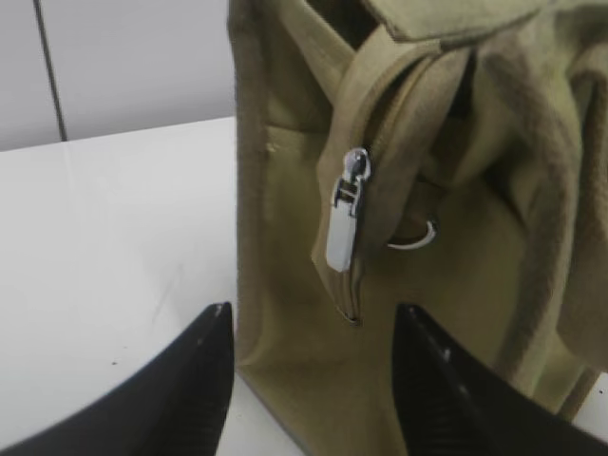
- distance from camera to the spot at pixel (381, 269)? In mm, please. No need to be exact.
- 163 mm.
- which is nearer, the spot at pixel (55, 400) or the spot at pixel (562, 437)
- The spot at pixel (562, 437).
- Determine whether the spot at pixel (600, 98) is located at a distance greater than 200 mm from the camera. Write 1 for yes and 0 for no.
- 0
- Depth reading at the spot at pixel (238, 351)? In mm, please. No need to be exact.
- 218 mm.
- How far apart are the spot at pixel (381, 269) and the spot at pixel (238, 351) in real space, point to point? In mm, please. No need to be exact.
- 91 mm.
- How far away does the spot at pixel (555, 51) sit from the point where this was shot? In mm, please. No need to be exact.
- 99 mm.
